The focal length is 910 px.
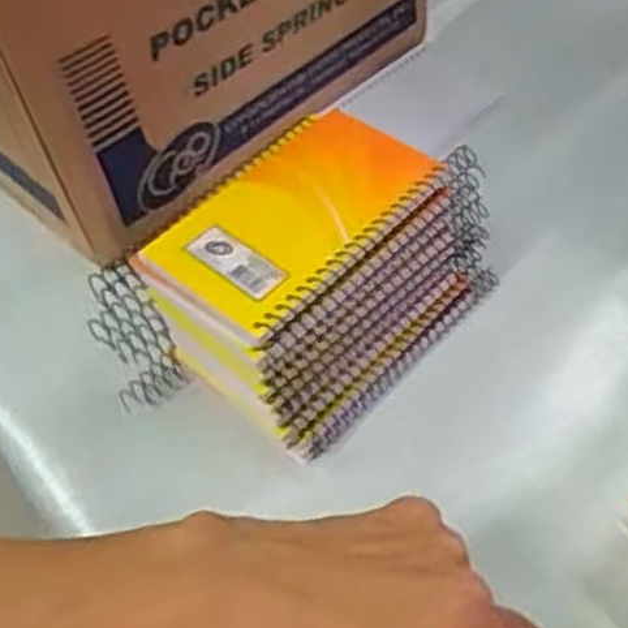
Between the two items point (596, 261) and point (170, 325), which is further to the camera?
point (596, 261)

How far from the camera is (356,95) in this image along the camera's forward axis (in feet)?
2.081

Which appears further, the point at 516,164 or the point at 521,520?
the point at 516,164

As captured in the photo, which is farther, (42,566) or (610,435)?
(610,435)

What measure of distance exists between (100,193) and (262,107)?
11.6 cm

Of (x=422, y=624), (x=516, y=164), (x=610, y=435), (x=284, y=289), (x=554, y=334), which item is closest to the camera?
(x=422, y=624)

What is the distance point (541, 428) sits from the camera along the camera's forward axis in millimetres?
466

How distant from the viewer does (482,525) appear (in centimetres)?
45.1

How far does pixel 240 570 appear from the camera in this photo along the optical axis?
1.057 ft

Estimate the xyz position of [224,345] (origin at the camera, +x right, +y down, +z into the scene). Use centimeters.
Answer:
(-3.8, 1.3, 41.6)

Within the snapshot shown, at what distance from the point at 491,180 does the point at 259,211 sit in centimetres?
18.3

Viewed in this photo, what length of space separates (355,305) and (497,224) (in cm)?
15.0

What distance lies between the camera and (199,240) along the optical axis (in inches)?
17.28

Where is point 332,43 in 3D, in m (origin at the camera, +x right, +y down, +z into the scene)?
(0.011, -0.181, 0.596)

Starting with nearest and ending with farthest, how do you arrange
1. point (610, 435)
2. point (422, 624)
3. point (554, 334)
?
point (422, 624) < point (610, 435) < point (554, 334)

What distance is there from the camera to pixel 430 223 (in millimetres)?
453

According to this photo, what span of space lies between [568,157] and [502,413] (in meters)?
0.202

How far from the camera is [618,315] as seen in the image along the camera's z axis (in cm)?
50.3

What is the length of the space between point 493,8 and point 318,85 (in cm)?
18.8

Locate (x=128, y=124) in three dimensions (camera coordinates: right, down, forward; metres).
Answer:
(-0.101, -0.105, 0.512)

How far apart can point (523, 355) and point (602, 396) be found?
4.9cm

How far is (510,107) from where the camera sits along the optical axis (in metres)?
0.619

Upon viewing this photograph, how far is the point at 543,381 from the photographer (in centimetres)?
48.3
